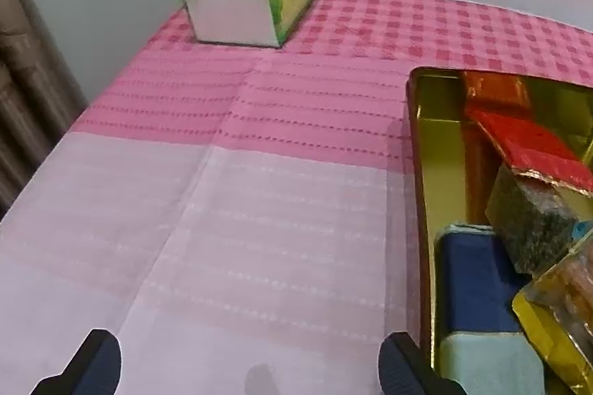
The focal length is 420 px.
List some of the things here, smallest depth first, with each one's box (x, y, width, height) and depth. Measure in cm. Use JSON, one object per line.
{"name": "dark blue box", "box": [437, 224, 93, 113], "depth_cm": 18.5}
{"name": "red snack packet", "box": [462, 71, 69, 44], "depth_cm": 23.9}

